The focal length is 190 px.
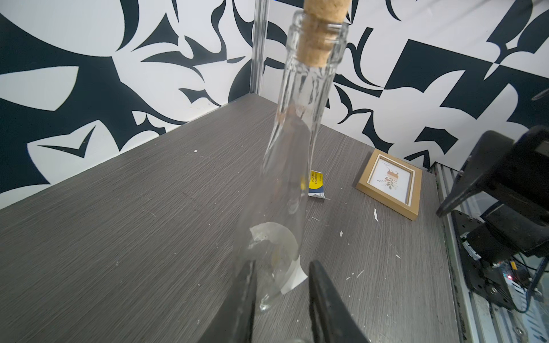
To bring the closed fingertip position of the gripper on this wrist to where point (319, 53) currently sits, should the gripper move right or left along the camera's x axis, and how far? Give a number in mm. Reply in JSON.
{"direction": "right", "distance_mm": 18}

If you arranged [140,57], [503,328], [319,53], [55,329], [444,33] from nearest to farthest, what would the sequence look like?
1. [319,53]
2. [55,329]
3. [503,328]
4. [140,57]
5. [444,33]

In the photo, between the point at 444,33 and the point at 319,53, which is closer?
the point at 319,53

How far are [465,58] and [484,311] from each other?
0.547 meters

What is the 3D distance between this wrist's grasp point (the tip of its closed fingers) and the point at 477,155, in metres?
0.191

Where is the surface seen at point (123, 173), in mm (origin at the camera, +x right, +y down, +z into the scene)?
(-327, 18, 399)

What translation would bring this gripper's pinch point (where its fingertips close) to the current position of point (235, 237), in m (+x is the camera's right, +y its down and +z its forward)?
(-0.079, 0.071, 0.245)

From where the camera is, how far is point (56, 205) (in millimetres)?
329

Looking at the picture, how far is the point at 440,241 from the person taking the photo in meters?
0.425

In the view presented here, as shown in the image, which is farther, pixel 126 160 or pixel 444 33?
pixel 444 33

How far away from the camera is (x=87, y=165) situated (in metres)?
0.407

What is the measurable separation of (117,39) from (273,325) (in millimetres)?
544

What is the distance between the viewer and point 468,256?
1.298ft

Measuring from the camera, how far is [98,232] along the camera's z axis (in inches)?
12.20

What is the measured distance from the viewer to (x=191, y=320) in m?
0.253

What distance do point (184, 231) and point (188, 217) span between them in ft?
0.092

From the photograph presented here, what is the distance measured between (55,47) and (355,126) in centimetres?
77.2

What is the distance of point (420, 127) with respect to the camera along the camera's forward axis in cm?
63.0

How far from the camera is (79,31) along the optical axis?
1.066 ft

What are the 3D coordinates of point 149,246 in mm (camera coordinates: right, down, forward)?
(-210, 124, 310)

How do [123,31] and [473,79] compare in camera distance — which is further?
[473,79]

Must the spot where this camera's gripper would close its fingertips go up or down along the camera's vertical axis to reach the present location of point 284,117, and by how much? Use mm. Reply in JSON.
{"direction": "up", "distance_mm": 76}

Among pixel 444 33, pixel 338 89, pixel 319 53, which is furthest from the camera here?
pixel 338 89

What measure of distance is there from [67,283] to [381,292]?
1.523ft

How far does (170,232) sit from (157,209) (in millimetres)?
57

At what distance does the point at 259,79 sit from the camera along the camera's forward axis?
2.650ft

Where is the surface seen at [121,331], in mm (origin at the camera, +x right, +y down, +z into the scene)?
(-193, 192, 235)
